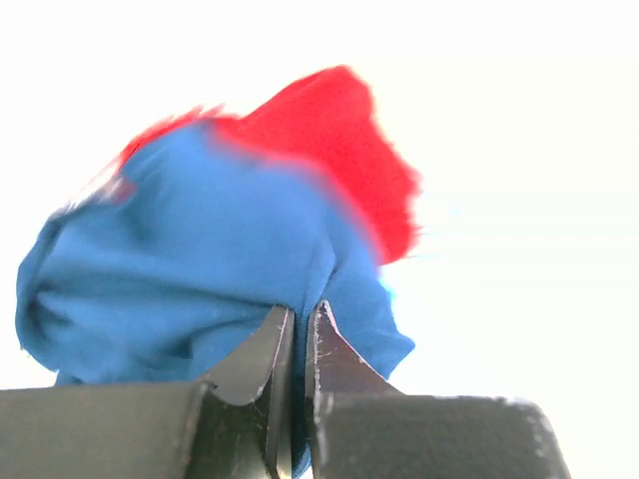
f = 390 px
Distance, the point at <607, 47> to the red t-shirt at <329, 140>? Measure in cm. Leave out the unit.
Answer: 35.2
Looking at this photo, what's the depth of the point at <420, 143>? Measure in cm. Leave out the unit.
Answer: 38.2
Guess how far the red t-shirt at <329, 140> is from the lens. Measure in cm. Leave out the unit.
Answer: 24.0
